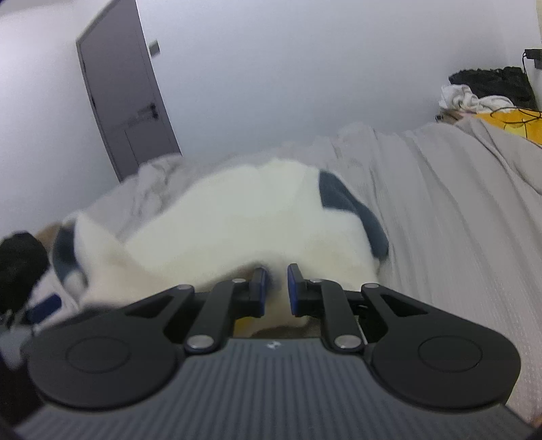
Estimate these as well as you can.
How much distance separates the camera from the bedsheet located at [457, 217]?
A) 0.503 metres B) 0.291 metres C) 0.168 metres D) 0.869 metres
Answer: B
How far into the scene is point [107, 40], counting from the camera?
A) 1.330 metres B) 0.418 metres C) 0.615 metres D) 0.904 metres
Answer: A
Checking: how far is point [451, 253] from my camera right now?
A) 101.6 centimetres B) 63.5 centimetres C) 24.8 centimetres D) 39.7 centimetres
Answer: C
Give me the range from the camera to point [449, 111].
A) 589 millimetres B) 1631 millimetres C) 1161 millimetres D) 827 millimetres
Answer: D
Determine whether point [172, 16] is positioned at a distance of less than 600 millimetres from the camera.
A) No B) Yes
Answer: A
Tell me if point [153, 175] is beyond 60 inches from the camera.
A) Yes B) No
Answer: B
